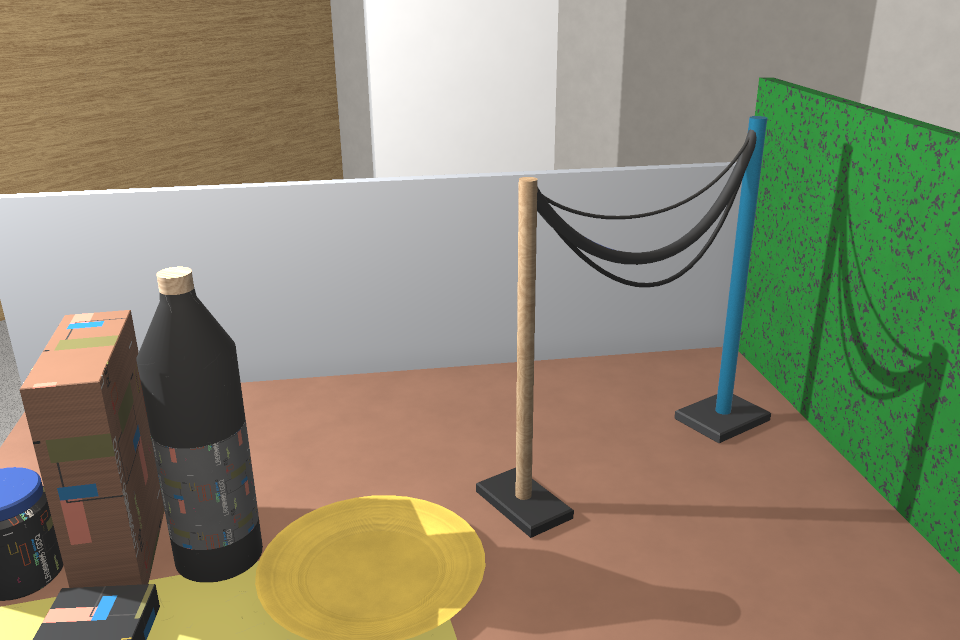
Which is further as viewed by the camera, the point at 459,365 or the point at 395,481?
the point at 459,365

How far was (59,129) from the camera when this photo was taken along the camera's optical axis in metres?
3.42

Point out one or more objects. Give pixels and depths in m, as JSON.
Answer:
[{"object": "box", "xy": [96, 450], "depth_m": 0.754}]

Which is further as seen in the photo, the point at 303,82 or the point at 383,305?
the point at 303,82

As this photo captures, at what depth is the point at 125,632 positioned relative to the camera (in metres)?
0.75

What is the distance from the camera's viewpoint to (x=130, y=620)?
0.76 metres

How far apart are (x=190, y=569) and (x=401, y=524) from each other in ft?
0.71

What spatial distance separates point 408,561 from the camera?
86.7 cm

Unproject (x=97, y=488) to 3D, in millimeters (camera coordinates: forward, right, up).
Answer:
(769, -344, -152)

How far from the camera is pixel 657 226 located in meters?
1.24

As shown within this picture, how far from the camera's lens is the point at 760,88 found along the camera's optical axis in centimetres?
119.6

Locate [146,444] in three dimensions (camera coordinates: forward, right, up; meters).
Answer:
(0.893, -0.348, -0.130)

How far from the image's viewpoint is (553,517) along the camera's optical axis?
36.12 inches

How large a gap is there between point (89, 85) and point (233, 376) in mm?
3169

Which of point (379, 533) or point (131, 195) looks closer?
point (379, 533)

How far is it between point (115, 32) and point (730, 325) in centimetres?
326.1

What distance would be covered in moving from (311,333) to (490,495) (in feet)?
1.35

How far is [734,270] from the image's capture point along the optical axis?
40.96 inches
